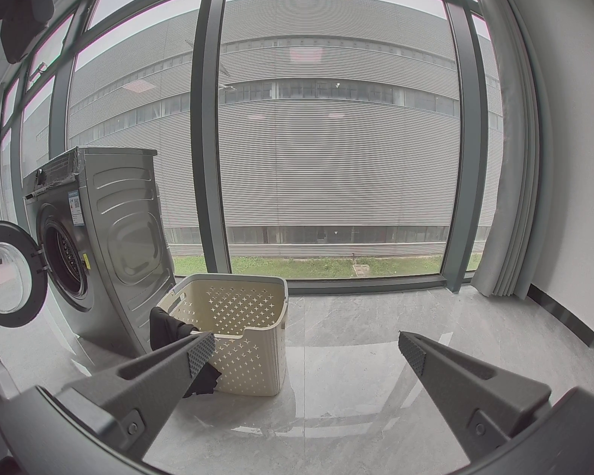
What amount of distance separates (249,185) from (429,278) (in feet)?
4.18

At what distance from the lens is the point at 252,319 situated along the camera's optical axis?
717mm

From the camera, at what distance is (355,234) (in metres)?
1.09

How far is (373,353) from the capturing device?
27.96 inches

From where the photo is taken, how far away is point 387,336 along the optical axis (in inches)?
31.11

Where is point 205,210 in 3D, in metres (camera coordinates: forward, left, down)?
(0.918, 0.456, -0.132)

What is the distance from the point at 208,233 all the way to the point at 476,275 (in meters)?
1.63

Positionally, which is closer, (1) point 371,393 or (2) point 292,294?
(1) point 371,393

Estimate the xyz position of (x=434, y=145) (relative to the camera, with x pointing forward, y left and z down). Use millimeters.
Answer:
(908, -787, -529)

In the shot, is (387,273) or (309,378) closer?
(309,378)

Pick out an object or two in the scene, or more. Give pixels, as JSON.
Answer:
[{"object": "curtain", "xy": [504, 172]}]

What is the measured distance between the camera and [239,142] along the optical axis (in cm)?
93.1

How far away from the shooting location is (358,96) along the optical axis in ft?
2.76

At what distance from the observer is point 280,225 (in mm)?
1076

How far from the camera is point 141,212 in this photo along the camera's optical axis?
669 millimetres

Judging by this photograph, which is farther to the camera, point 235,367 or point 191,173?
point 191,173

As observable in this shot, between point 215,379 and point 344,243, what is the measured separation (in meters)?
0.90

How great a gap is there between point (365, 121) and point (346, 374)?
115.3 centimetres
